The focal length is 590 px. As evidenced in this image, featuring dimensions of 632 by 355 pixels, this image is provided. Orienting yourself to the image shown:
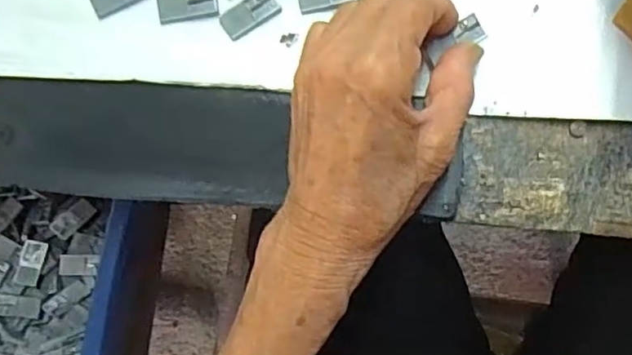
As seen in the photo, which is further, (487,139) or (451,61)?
(487,139)

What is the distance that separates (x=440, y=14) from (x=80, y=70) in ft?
0.53

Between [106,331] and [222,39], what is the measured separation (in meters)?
0.22

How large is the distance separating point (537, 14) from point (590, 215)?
9.9cm

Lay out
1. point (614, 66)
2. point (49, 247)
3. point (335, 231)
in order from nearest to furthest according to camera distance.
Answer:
point (335, 231) < point (614, 66) < point (49, 247)

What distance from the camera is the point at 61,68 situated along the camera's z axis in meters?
0.28

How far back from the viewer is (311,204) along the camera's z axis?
0.23 meters

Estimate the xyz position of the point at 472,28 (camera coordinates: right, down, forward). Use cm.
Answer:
(7.1, -6.6, 25.9)

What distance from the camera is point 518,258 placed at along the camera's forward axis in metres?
0.92

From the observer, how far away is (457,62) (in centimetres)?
24.4

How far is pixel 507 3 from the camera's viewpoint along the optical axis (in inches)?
10.71

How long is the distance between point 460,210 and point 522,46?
0.269ft

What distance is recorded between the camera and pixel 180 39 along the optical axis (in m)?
0.28

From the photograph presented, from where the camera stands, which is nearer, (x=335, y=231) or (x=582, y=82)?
(x=335, y=231)

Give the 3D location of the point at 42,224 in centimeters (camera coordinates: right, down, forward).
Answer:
(-17.7, 3.1, 41.6)

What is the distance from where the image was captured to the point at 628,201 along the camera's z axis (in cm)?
26.8

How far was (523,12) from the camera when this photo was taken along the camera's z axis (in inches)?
10.65

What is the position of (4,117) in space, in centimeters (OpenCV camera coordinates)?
(-13.6, -2.6, 28.1)

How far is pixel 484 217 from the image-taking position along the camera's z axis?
0.893ft

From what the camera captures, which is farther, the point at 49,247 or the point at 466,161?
the point at 49,247

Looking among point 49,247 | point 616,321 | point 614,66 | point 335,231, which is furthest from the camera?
point 49,247

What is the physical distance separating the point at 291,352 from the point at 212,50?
0.14 metres

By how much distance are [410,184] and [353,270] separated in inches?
1.57
